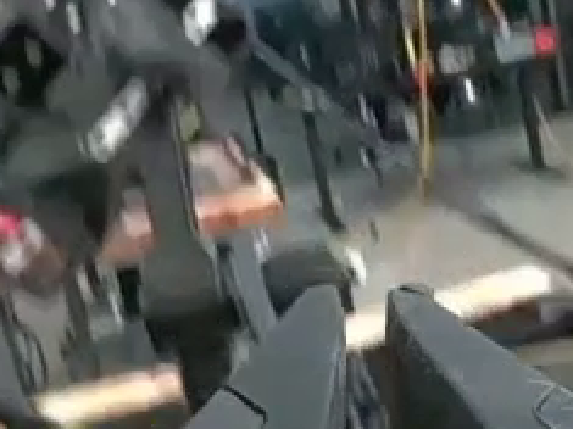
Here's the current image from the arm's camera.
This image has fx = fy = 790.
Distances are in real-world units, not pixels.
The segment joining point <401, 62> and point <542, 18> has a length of 3.0 ft.
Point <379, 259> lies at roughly 12.4 ft from the camera.
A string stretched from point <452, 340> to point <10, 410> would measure 2.3 ft.
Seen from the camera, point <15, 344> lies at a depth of 5.9 ft.
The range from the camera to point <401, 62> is 15.4 ft.
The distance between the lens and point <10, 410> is 2.3 ft.
